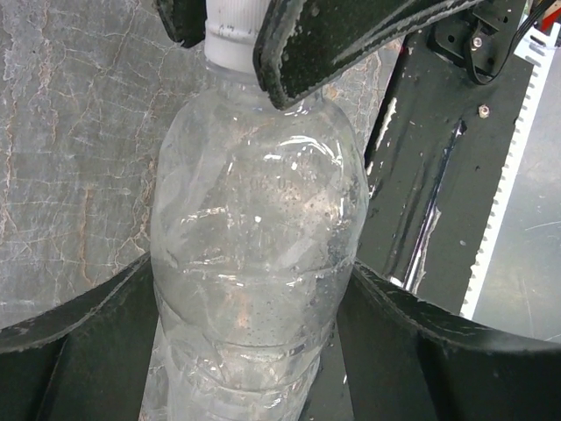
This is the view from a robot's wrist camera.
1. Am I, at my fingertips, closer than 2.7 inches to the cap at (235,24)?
No
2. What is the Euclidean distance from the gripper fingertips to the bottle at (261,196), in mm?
60
